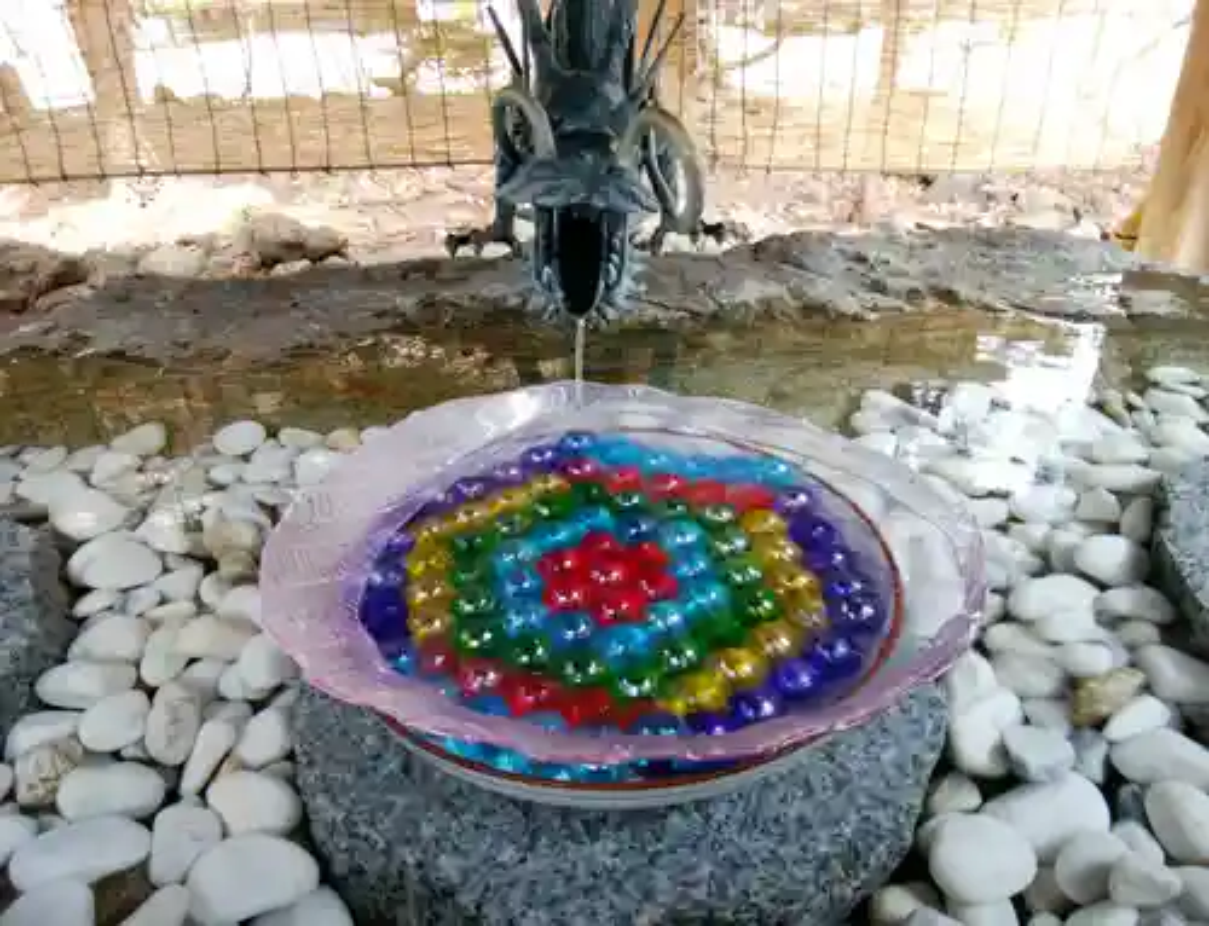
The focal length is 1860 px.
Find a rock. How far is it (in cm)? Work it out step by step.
Pixel: (1053, 811)
Opposite edges: (985, 813), (1106, 808)
Size in pixels = √((1106 - 985)² + (813 - 808)²) = 121 px
Physical size ≈ 6.7 cm
Distance from the camera = focal length · physical size / size in pixels = 1860 · 6.7 / 121 = 103.0 cm
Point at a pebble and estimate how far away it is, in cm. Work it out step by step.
Pixel: (81, 852)
Opposite edges: (8, 869), (148, 835)
Size in pixels = √((148 - 8)² + (869 - 835)²) = 144 px
Physical size ≈ 7.8 cm
Distance from the camera = focal length · physical size / size in pixels = 1860 · 7.8 / 144 = 100.8 cm
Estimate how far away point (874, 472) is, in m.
1.168
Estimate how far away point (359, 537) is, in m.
1.116
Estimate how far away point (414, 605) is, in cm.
105.9
